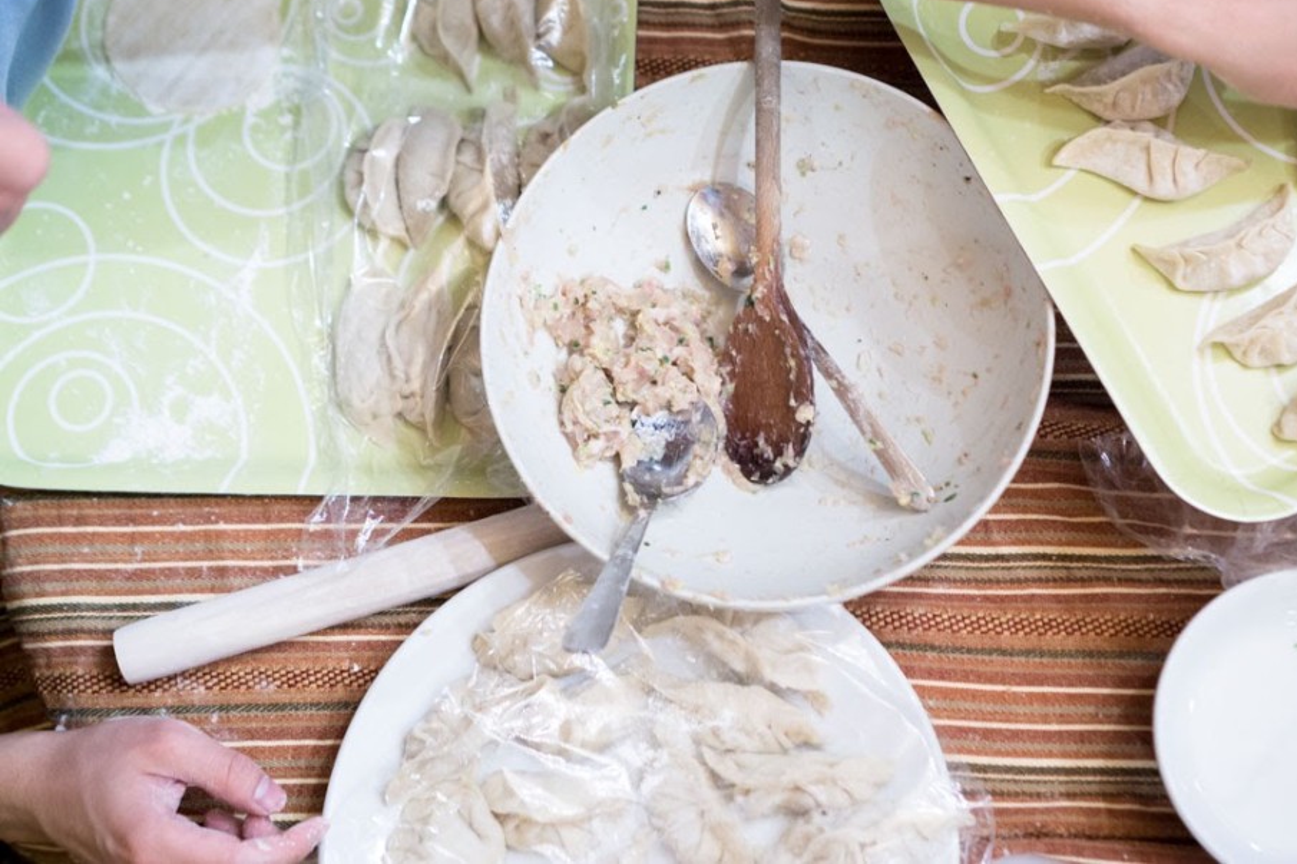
* **larger_object the raw dumpling located at (1147, 159) or the clear plastic wrap located at (678, 745):** the clear plastic wrap
* **gripper opening for the wooden rolling pin:** 3 cm
* **distance camera to the raw dumpling located at (1147, 159):** 89 cm
